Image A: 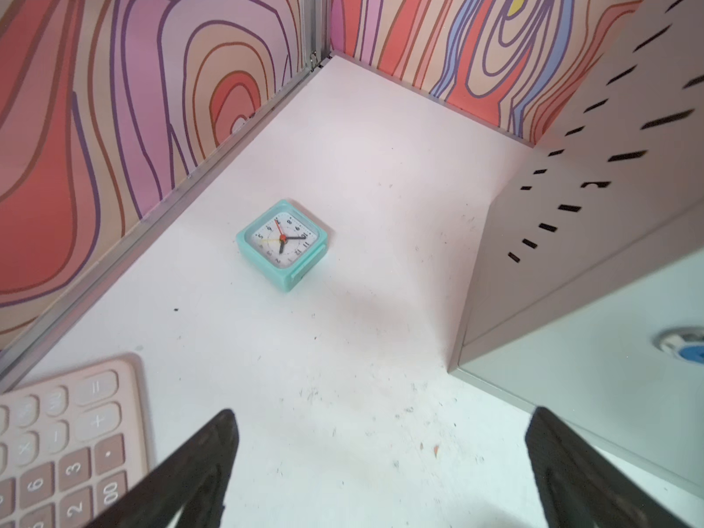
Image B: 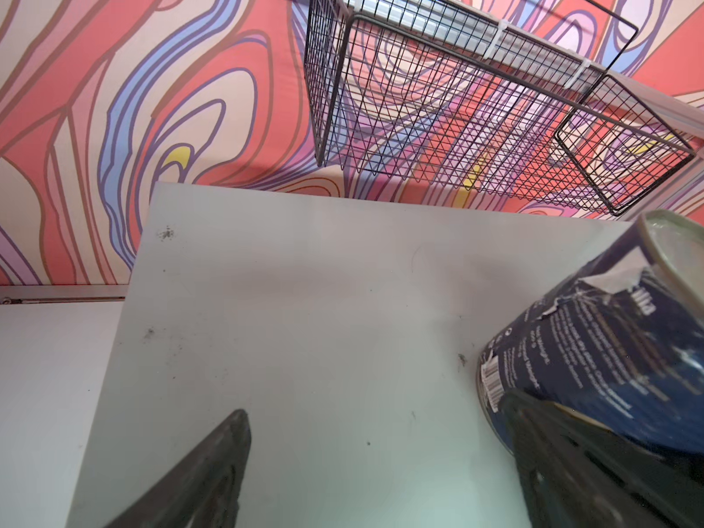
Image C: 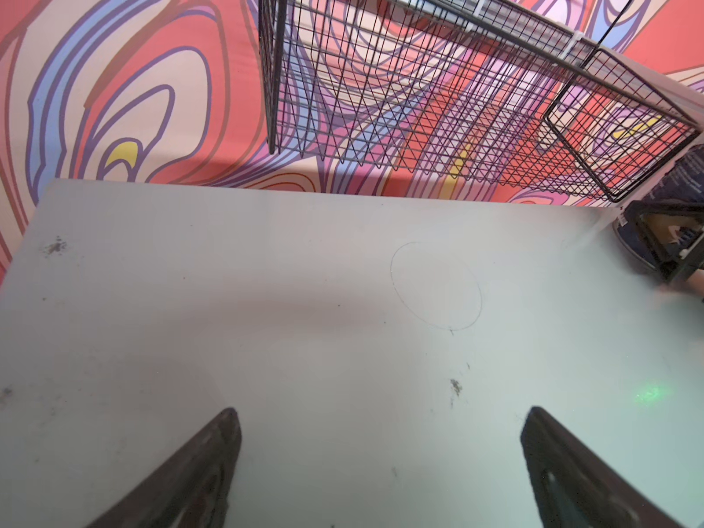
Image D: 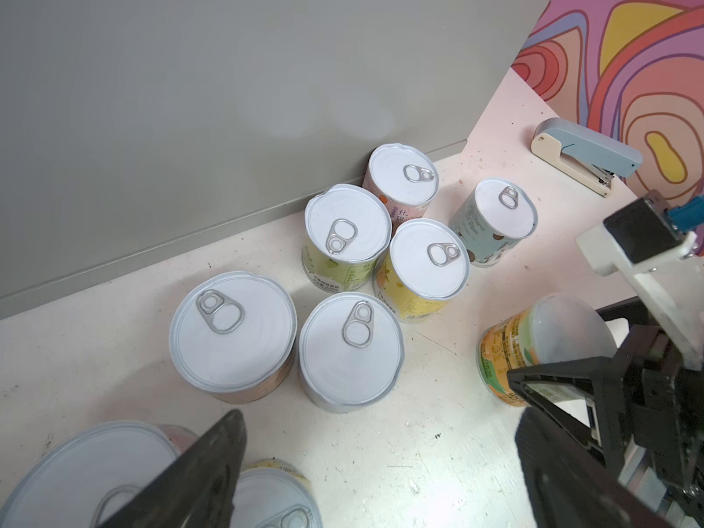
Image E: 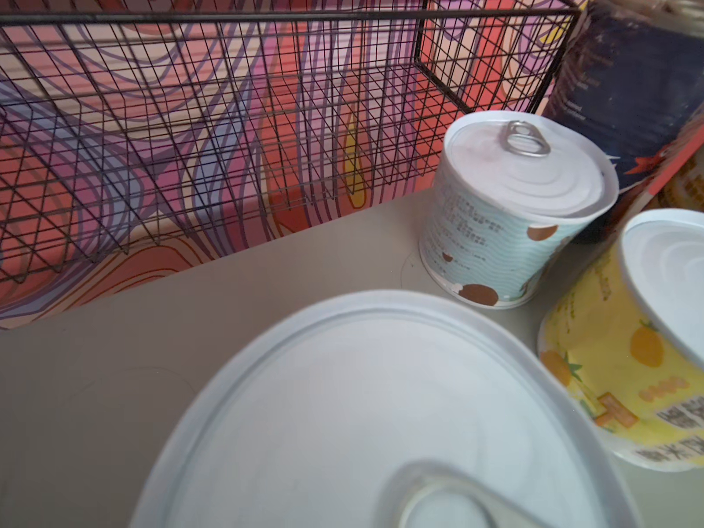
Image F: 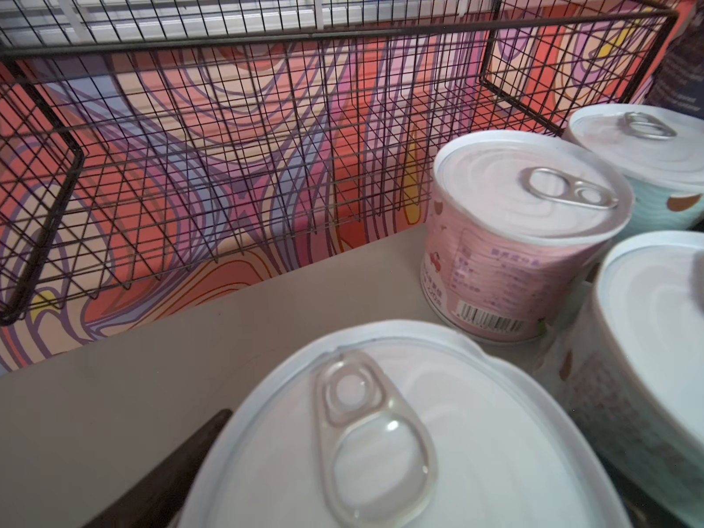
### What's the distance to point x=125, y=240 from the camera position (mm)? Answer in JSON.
{"value_mm": 331}

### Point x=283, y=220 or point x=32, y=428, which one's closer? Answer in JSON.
{"value": "point x=32, y=428"}

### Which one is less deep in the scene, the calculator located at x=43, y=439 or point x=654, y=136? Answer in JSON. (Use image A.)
{"value": "point x=654, y=136"}

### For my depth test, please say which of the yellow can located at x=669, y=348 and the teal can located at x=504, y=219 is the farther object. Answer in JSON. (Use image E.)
{"value": "teal can"}

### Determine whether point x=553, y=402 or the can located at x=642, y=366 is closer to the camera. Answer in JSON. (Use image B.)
{"value": "can located at x=642, y=366"}

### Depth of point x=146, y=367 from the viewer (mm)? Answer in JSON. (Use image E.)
{"value_mm": 137}

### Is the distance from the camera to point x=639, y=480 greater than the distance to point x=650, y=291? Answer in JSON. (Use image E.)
{"value": true}

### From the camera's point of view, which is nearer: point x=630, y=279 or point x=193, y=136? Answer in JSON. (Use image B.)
{"value": "point x=630, y=279"}

